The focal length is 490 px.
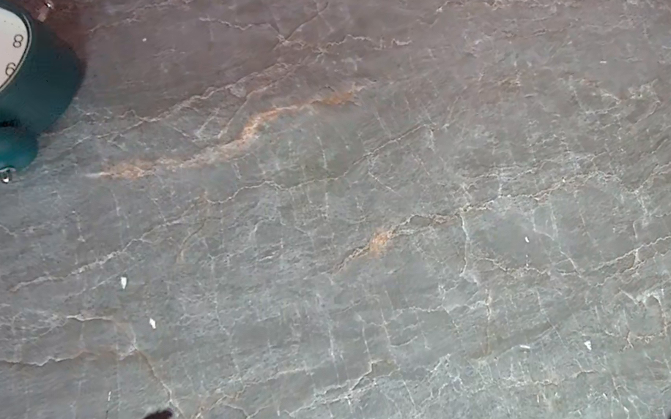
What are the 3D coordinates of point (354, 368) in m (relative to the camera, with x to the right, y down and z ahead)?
(0.015, 0.092, 0.325)

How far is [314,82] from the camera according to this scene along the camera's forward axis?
0.354 metres

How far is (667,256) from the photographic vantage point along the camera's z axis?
0.346 meters

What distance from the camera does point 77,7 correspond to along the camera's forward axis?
35.5 cm

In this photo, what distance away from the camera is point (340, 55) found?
1.176ft

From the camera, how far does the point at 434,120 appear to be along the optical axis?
1.161 feet

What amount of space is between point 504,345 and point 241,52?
0.263 meters

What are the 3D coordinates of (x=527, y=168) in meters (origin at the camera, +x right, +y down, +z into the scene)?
(0.145, -0.029, 0.352)

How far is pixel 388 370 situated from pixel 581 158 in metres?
0.205

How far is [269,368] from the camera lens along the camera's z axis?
323 mm

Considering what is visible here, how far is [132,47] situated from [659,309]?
41.2 cm

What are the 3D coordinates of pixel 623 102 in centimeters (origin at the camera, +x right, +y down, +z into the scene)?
(23.6, -8.1, 36.5)

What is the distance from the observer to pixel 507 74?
0.363 m

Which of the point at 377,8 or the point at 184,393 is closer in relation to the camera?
the point at 184,393

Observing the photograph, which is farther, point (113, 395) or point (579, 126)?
point (579, 126)

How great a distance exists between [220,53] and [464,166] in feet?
0.613

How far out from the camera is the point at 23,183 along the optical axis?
0.335m

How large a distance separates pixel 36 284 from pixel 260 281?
0.125m

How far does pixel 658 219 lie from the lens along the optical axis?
1.150 feet

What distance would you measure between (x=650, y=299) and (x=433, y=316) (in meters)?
0.167
